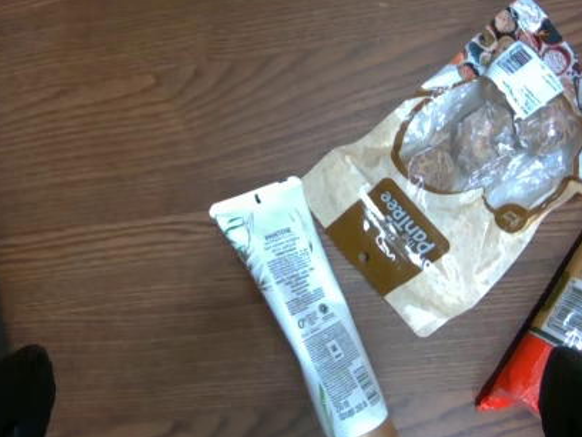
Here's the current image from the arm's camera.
Tell me if the point at (412, 284) is farther away than the point at (66, 74). nope
what is distance of the point at (557, 320) to the camera
(in meters) 0.326
what's the real distance the point at (565, 10) to the point at (280, 193)
(in meters) 0.274
What's the camera depth reading for the point at (280, 193) (meters)? 0.361
Tell me the distance between the camera and the point at (37, 164). (in meters) 0.395
In this picture, how far from the camera is the point at (565, 10) (meters)? 0.368
Please compute the straight-line distance between the point at (66, 74) and the point at (412, 284). (in meters) 0.340
